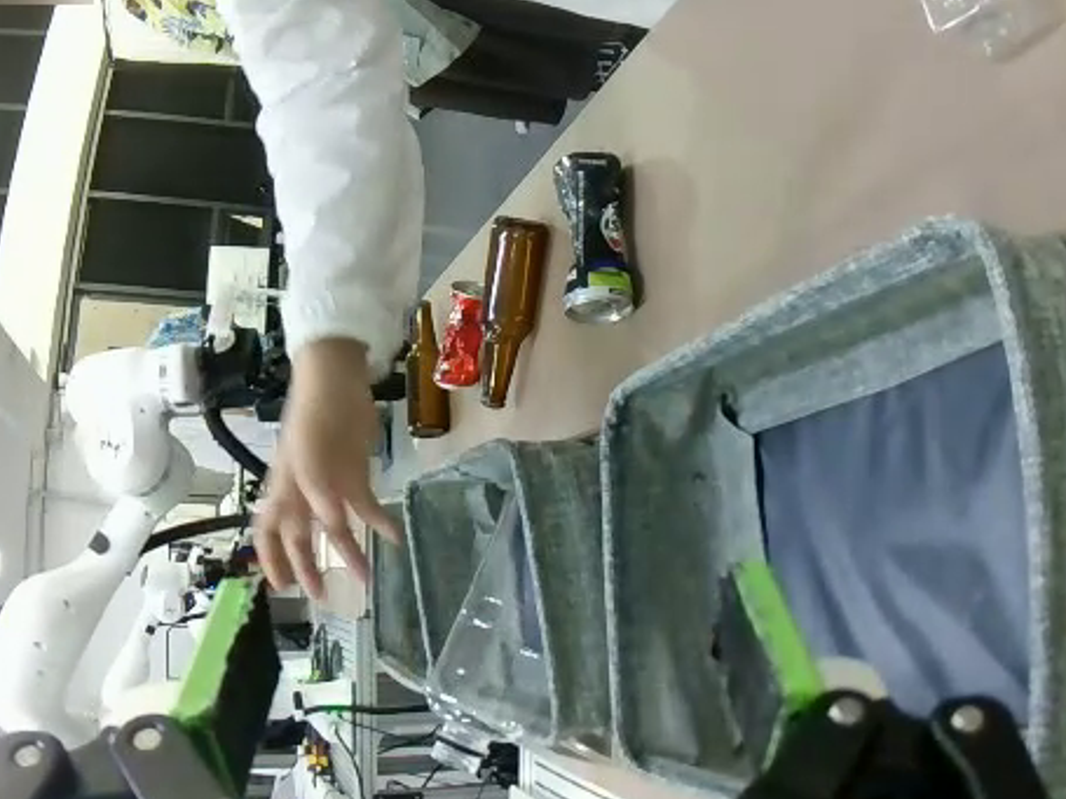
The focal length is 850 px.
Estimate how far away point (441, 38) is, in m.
1.25
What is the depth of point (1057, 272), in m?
0.25
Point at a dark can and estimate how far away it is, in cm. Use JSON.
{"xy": [598, 235], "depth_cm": 63.3}
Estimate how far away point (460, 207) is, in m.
4.13
